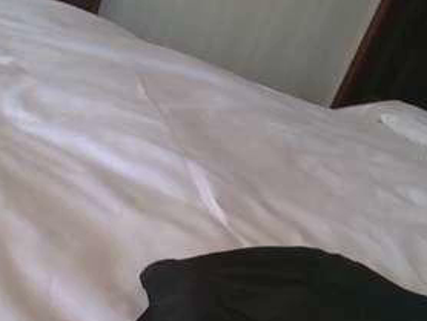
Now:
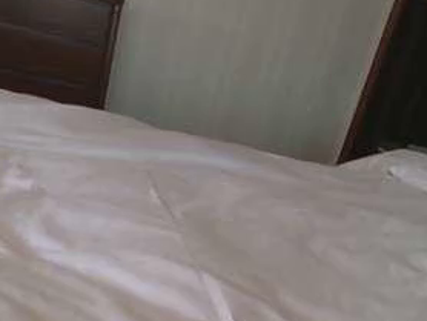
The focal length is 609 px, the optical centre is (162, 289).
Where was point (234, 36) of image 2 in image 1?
out of view
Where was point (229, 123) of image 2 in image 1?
[220, 67]
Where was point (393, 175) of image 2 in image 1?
[384, 123]
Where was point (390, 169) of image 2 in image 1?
[381, 117]
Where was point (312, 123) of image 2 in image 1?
[303, 77]
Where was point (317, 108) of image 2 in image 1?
[310, 61]
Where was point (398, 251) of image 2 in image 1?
[386, 180]
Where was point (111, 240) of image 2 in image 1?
[92, 120]
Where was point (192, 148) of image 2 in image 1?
[184, 62]
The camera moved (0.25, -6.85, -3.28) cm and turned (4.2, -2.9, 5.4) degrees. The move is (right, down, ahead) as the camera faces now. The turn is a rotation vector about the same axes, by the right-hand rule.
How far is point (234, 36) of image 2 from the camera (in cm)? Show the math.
Match in image 1: out of view, so can't triangulate
Depth by eye ≈ 326.7 cm
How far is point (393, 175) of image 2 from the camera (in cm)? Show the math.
Match in image 1: (384, 123)
Lens distortion: small
Without the rotation = (384, 123) rotated by (-4.2, 2.9, -5.4) degrees = (400, 146)
Parallax in y = 146 − 175 = -29 px
Pixels from centre = 146 − 289 = -143 px
Depth = (focal length × move down − pixels from centre × move ahead) ÷ parallax = (609 × (-6.85) − (-143) × (-3.28)) ÷ (-29) = (-4171.65 − 469.04) ÷ (-29) = -4640.69 ÷ (-29) = 160.0 cm
